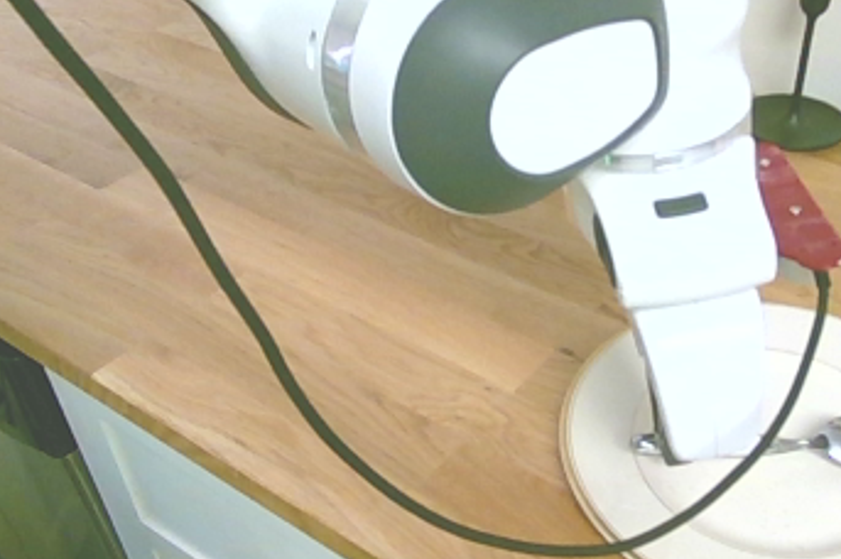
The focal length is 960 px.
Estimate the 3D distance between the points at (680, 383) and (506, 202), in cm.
11.4
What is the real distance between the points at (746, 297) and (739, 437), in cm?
6.3
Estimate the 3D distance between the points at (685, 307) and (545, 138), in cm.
10.6
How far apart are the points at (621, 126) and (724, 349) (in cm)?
10.6
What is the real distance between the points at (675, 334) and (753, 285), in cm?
3.6
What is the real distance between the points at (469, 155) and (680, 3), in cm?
10.4
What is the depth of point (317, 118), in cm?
36.7
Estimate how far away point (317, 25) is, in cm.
34.2
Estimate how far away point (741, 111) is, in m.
0.398
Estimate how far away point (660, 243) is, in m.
0.379
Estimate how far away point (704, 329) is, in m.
0.384
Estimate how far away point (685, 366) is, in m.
0.387
